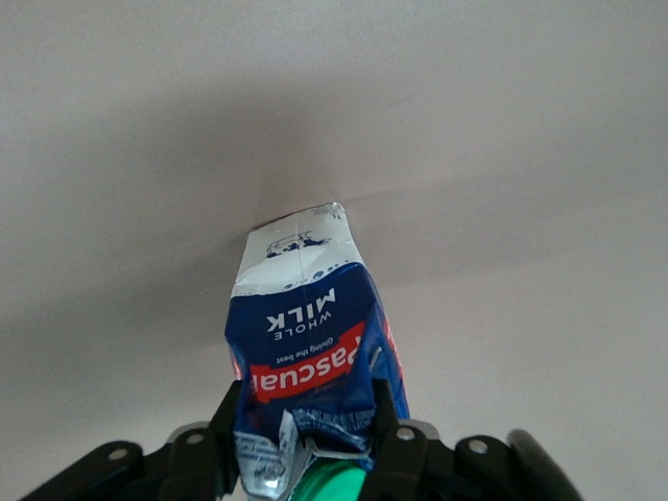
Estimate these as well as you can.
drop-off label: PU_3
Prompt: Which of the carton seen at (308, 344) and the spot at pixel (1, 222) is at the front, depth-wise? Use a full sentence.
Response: Comparing how far the carton seen at (308, 344) and the spot at pixel (1, 222) are from the camera, the nearer is the carton seen at (308, 344).

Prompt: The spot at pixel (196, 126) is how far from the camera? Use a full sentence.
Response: Measured from the camera, the spot at pixel (196, 126) is 262 mm away.

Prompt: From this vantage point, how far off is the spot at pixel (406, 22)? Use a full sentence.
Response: In this image, the depth of the spot at pixel (406, 22) is roughly 244 mm.

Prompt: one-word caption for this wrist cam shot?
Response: Carton

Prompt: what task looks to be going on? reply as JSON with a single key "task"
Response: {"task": "gripping a milk carton"}

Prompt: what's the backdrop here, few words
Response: plain pale grey surface

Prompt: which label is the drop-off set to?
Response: The drop-off is set to PU_3.

